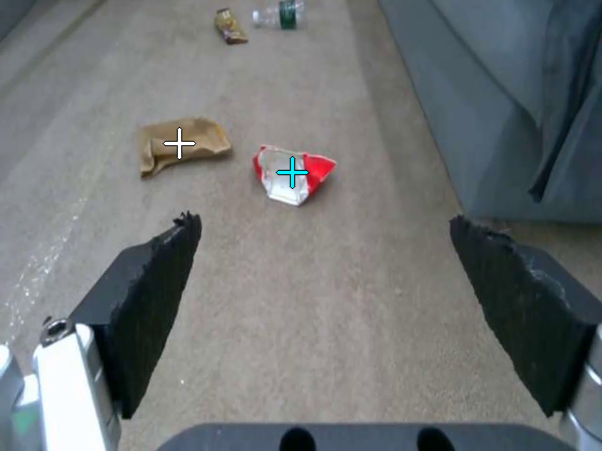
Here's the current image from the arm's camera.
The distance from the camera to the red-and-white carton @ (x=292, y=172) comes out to 54.7 cm.
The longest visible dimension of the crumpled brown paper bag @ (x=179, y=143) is 16.4 cm.
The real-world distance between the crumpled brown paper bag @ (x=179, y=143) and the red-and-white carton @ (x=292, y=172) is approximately 23.8 cm.
